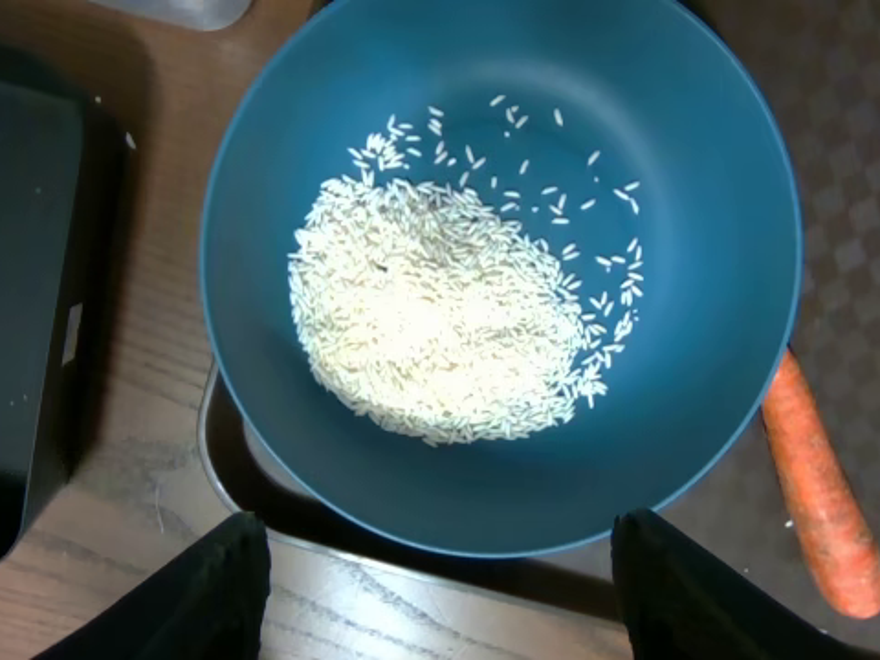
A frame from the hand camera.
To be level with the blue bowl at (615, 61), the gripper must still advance 0.163 m.
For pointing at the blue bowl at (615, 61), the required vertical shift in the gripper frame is up.
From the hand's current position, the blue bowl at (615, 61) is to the right.
